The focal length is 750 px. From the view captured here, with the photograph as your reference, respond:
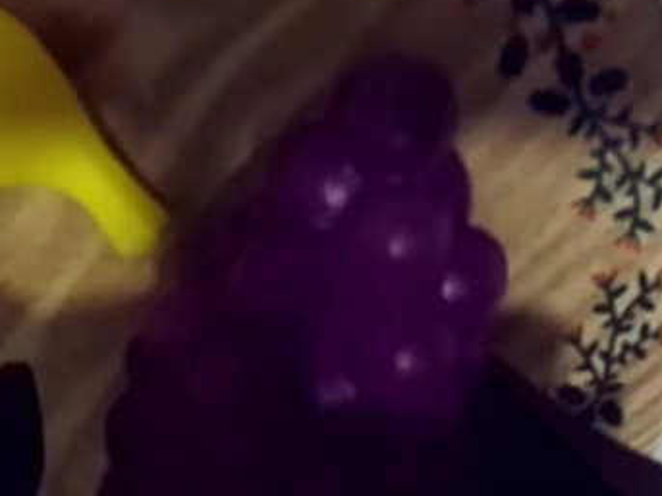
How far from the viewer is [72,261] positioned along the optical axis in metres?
0.149

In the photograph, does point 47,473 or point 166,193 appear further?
point 47,473

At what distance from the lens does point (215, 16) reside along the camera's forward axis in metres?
0.129

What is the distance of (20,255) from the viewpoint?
0.148 meters

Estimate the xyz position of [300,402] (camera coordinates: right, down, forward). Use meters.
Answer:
(-0.004, 0.022, 0.107)

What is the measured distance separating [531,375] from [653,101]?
6.3 cm

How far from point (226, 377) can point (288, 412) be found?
10 millimetres

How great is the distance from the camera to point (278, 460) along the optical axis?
4.27 inches

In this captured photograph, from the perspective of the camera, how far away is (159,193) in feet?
0.471

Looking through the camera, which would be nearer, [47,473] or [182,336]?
[182,336]

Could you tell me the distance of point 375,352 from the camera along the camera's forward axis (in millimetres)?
104

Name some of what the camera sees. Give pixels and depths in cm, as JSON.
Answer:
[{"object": "grapes", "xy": [346, 288], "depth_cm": 10.4}]

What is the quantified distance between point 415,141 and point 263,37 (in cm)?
4.4

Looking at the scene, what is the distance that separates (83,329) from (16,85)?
0.209 ft

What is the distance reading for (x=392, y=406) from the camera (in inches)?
4.20

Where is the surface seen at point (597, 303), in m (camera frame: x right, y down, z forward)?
(0.056, 0.012, 0.149)

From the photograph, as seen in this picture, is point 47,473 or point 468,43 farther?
point 47,473

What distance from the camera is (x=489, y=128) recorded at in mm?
135
